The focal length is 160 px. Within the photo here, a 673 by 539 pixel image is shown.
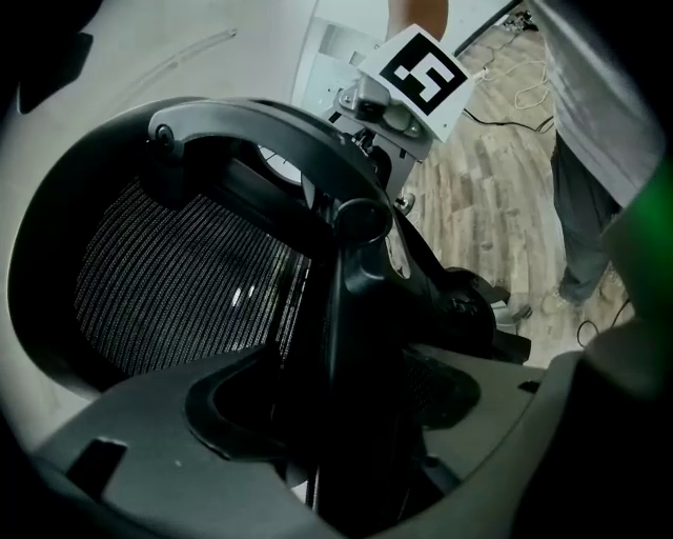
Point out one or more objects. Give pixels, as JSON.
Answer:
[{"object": "mesh", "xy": [180, 285]}]

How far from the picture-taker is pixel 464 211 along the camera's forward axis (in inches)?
49.05

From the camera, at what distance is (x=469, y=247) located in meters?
1.141

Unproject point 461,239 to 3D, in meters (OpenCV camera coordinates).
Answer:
(1.142, -0.259, 1.239)

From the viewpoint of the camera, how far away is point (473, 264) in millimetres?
1078

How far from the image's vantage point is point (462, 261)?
1.186 meters

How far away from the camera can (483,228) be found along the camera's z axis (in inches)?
40.94

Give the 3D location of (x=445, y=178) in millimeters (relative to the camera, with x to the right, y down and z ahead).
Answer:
(1276, -1052, 1520)

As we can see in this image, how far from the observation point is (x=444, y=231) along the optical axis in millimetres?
1443

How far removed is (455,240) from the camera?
129.1 cm

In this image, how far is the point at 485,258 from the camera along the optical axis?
98.9 cm
